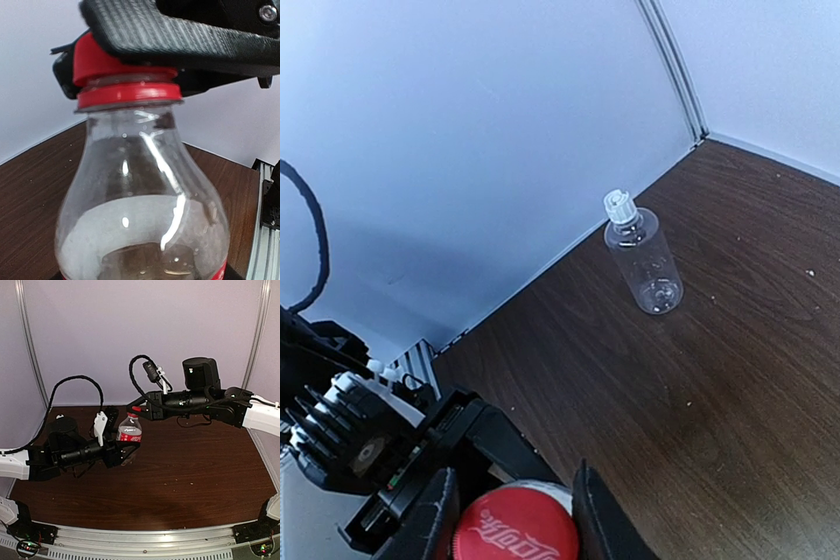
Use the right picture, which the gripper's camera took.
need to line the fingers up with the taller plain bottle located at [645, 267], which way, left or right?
right
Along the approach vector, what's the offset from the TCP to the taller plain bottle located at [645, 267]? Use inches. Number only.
14.1
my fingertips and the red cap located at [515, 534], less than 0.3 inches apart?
nope
